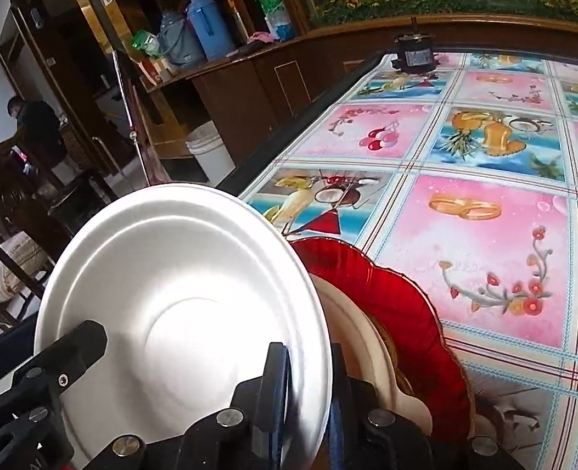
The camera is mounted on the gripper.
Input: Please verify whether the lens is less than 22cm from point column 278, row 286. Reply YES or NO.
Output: YES.
